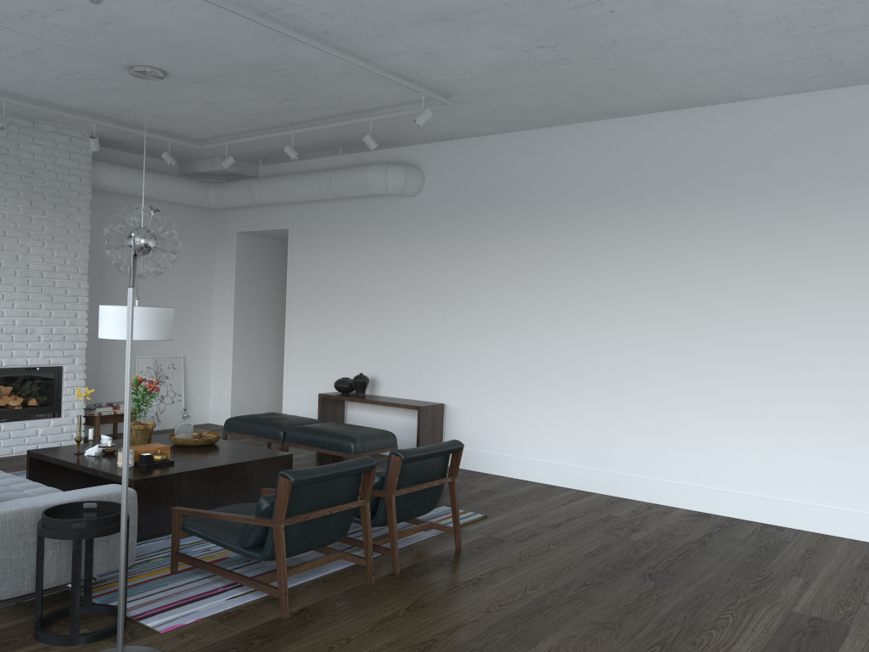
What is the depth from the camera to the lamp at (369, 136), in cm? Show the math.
Opposite edges: (369, 121), (377, 147)
Real size across the line of sight ≈ 23.8 cm
Apparent size = √((377 − 369)² + (147 − 121)²) = 27 px
Focal length ≈ 750 px
Depth = focal length × real size ÷ apparent size = 750 × 23.8 ÷ 27 = 661.1 cm
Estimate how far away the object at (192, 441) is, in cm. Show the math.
Opposite edges: (170, 440), (220, 437)
Real size across the line of sight ≈ 39.5 cm
Apparent size = √((220 − 170)² + (440 − 437)²) = 50 px
Depth = focal length × real size ÷ apparent size = 750 × 39.5 ÷ 50 = 592.5 cm
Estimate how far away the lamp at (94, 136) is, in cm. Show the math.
Opposite edges: (93, 124), (96, 152)
Real size across the line of sight ≈ 26.0 cm
Apparent size = √((96 − 93)² + (152 − 124)²) = 28 px
Depth = focal length × real size ÷ apparent size = 750 × 26.0 ÷ 28 = 696.4 cm
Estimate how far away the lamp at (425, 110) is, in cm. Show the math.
Opposite edges: (425, 97), (414, 123)
Real size across the line of sight ≈ 21.2 cm
Apparent size = √((425 − 414)² + (123 − 97)²) = 28 px
Depth = focal length × real size ÷ apparent size = 750 × 21.2 ÷ 28 = 567.9 cm
